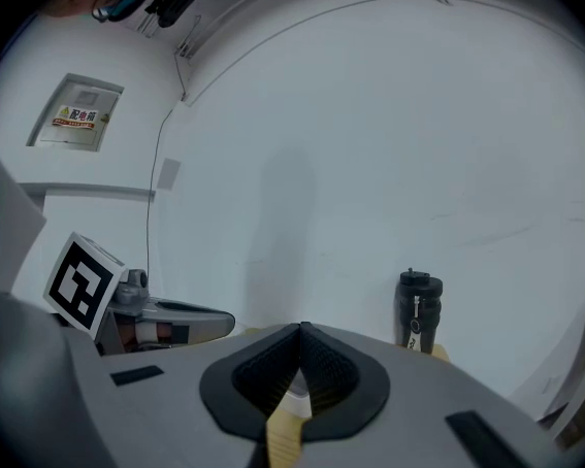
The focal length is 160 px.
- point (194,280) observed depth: 27.5 in
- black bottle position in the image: (418,309)
